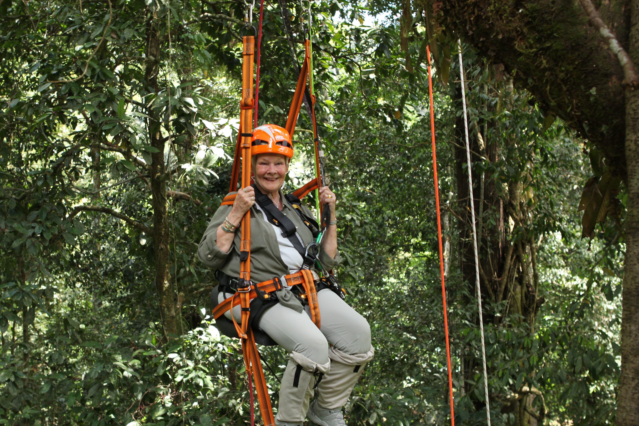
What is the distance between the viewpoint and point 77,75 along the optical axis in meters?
3.87

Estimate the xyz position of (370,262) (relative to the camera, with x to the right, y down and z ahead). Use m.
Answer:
(0.50, 0.49, 6.70)

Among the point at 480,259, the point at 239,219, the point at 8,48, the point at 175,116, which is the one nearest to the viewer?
the point at 239,219

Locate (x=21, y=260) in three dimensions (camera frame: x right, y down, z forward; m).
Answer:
(-1.97, 0.31, 4.31)

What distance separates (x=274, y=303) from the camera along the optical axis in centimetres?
277

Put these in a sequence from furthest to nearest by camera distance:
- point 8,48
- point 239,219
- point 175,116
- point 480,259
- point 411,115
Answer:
point 411,115 > point 480,259 > point 8,48 > point 175,116 > point 239,219

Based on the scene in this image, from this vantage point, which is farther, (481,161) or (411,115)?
(411,115)

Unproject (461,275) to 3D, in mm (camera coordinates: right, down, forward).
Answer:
(1196, 531, 5743)

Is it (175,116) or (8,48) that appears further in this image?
(8,48)

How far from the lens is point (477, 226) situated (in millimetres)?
5509

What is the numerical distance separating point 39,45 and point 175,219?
1.63 meters

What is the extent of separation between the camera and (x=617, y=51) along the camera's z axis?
138 centimetres

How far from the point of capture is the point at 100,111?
3.70 metres

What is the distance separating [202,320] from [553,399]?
4030 millimetres

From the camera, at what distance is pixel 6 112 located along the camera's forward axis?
4159 mm

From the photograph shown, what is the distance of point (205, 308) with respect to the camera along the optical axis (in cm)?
509

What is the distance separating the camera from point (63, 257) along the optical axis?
15.6 ft

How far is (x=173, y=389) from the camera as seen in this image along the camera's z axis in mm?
4481

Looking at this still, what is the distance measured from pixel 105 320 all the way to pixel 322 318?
5.21 metres

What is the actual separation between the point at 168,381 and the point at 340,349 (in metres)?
2.05

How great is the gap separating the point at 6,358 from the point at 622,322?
15.3 ft

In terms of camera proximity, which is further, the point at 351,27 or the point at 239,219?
the point at 351,27

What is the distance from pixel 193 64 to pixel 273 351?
2500 millimetres
